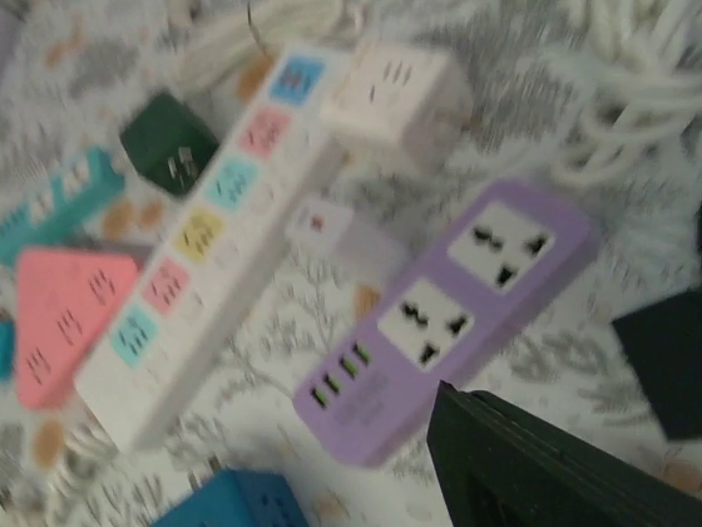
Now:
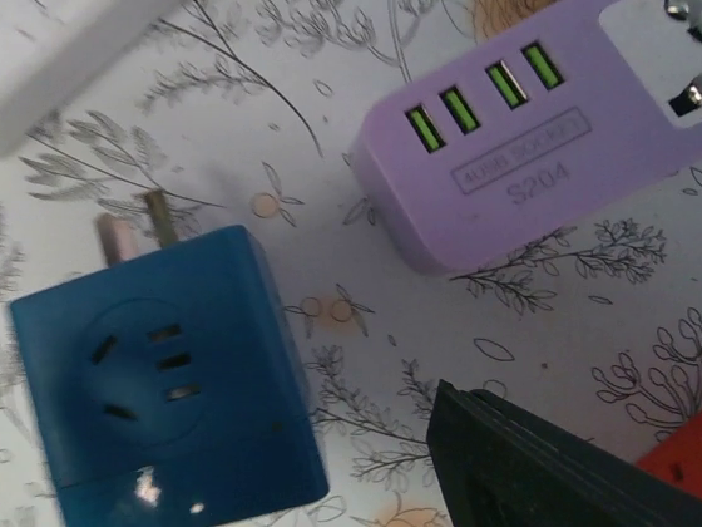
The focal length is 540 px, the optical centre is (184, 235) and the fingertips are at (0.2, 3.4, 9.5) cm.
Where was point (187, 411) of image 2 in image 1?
out of view
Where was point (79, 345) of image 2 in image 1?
out of view
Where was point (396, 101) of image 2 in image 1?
[305, 387]
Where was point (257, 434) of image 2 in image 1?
out of view
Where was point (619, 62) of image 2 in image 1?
[392, 344]
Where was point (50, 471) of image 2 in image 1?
out of view
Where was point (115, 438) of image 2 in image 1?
out of view
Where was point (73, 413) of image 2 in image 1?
out of view
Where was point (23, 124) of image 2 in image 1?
[162, 430]
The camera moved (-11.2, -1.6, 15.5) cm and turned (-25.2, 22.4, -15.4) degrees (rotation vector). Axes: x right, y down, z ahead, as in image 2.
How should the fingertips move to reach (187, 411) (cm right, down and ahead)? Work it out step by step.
Same point in image 1: out of view, so can't triangulate
Estimated depth ≈ 11.3 cm
Right of the camera = (x - centre x) * depth / focal length = (187 - 184) * 11.3 / 540 = 0.1 cm
Down from the camera = (y - centre y) * depth / focal length = (411 - 235) * 11.3 / 540 = 3.7 cm
Offset = (right, down, depth) - fingertips = (0.1, 3.7, 11.3) - (0.2, 3.4, 9.5) = (-0.1, 0.3, 1.8) cm
Between the fingers? maybe
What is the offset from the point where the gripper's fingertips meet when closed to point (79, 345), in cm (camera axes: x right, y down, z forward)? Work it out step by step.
Same point in image 1: out of view, so can't triangulate
Estimated depth ≈ 11.9 cm
Right of the camera = (x - centre x) * depth / focal length = (79 - 184) * 11.9 / 540 = -2.3 cm
Down from the camera = (y - centre y) * depth / focal length = (345 - 235) * 11.9 / 540 = 2.4 cm
Offset = (right, down, depth) - fingertips = (-2.3, 2.4, 11.9) - (0.2, 3.4, 9.5) = (-2.5, -1.0, 2.4) cm
Between the fingers? no
